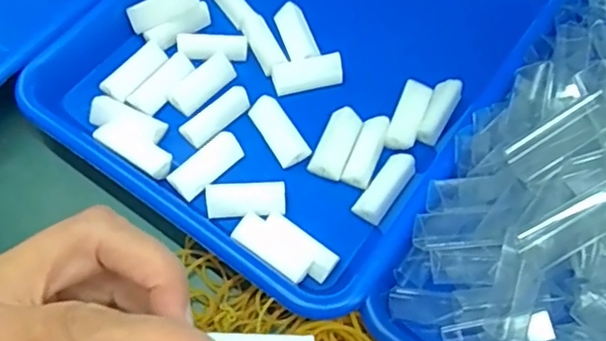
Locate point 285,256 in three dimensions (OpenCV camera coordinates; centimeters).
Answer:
(-1.0, 4.7, 31.5)

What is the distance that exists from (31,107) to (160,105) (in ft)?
0.25

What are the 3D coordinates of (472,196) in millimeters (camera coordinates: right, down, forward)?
(97, 15, 328)

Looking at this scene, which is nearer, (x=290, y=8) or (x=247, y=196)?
(x=247, y=196)

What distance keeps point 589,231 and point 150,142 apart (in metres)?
0.25

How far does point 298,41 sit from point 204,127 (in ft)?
0.33

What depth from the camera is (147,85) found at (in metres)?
0.37

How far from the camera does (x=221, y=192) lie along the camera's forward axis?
332mm

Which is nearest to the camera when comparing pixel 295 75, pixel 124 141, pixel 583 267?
pixel 583 267

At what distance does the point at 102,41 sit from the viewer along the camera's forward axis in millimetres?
381

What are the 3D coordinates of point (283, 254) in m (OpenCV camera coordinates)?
(-0.011, 0.046, 0.316)

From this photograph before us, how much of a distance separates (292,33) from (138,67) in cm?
10.9

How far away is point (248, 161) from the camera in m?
0.35

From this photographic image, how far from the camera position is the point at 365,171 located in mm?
349

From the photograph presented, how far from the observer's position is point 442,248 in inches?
12.79

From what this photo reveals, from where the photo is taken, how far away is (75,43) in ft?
1.21

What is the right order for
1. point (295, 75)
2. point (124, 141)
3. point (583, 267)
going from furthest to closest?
point (295, 75) > point (124, 141) > point (583, 267)

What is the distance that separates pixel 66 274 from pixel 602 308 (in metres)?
0.27

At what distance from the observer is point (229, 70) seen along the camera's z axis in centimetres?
38.0

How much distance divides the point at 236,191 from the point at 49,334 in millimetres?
183

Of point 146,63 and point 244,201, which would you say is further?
point 146,63

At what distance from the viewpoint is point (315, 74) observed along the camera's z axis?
14.81 inches
